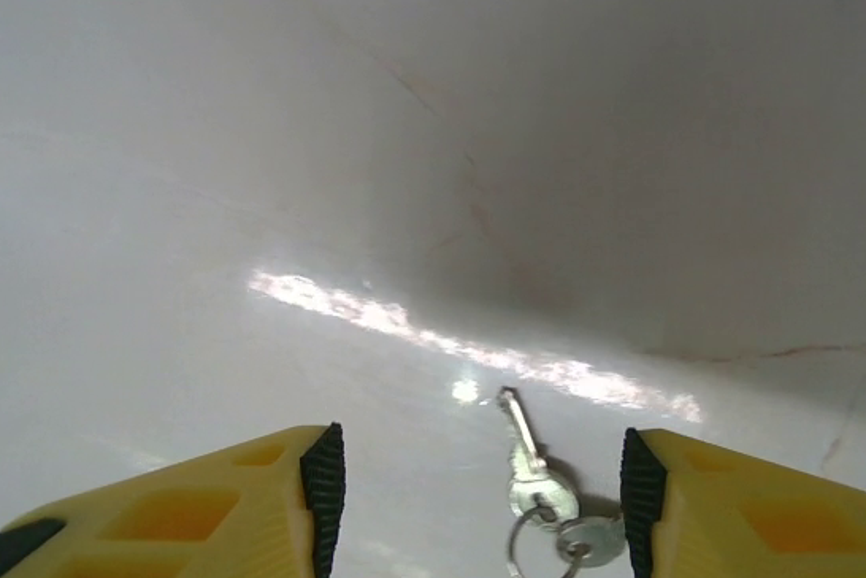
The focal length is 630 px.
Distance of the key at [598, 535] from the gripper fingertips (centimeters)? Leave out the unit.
4.8
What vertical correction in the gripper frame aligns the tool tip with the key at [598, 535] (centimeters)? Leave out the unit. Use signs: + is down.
3.9
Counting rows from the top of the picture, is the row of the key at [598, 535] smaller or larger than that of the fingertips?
larger
